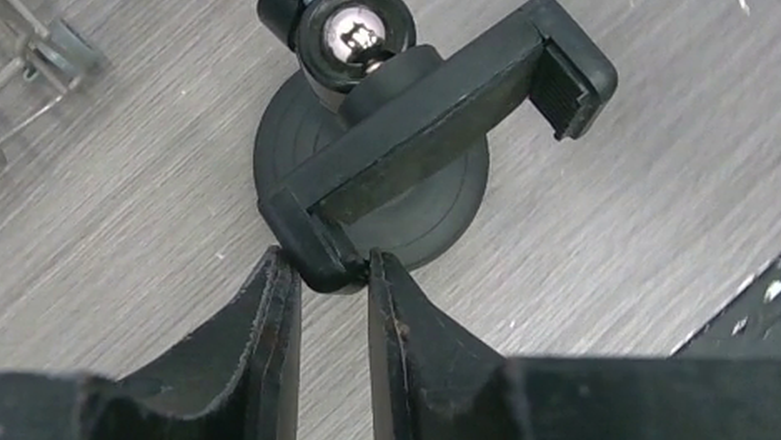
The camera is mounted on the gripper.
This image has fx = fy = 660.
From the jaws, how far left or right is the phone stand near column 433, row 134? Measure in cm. Roughly 2.0cm right.
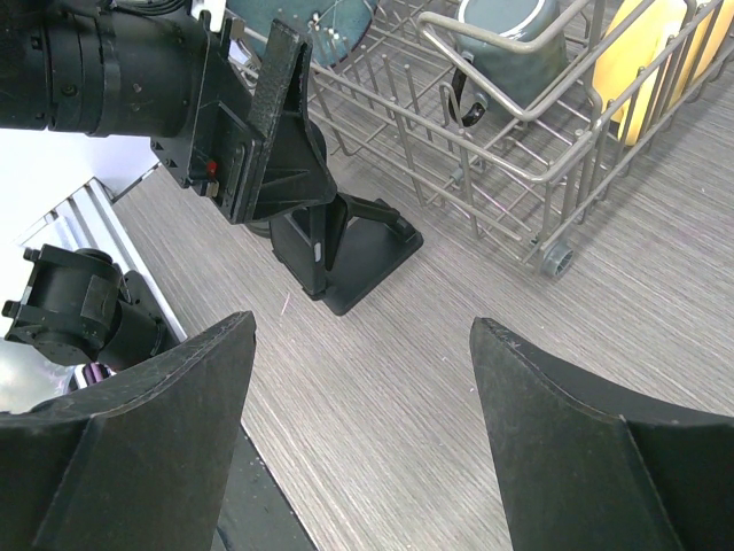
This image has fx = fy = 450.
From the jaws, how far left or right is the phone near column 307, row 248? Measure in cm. Roughly 4.6cm left.
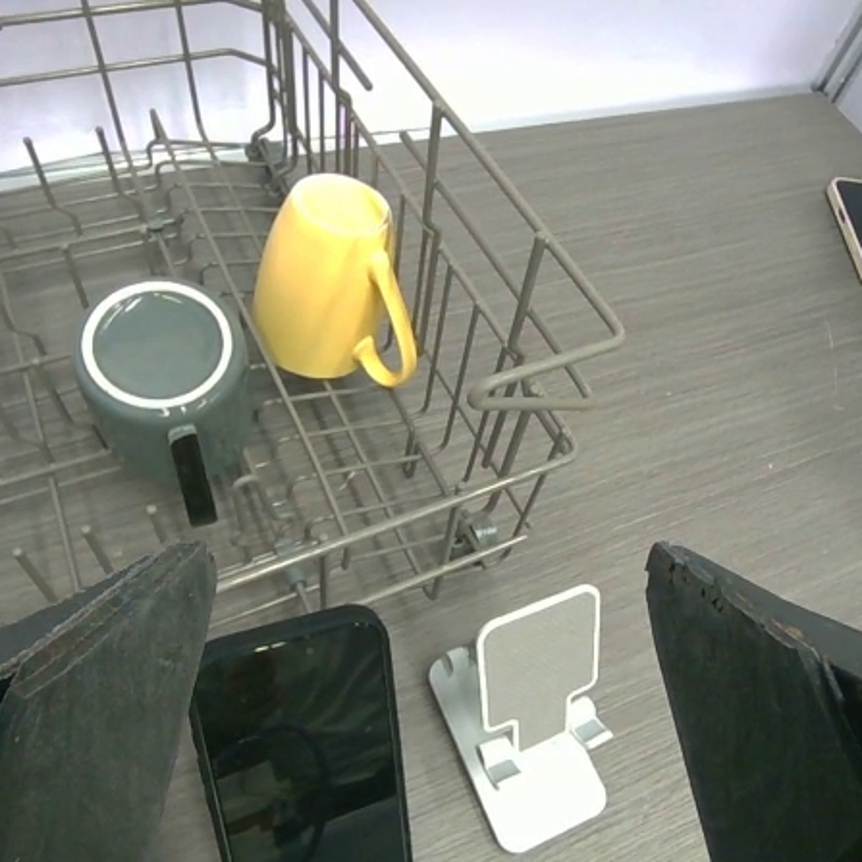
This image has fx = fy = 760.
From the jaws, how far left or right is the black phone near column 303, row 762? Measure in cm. Roughly 5.0cm left.
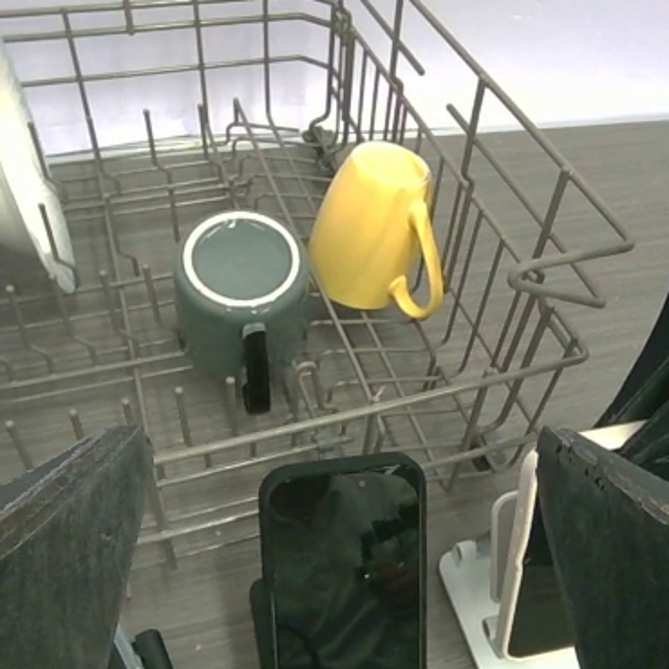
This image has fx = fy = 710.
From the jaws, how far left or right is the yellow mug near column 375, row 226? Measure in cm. Roughly 1.8cm right.
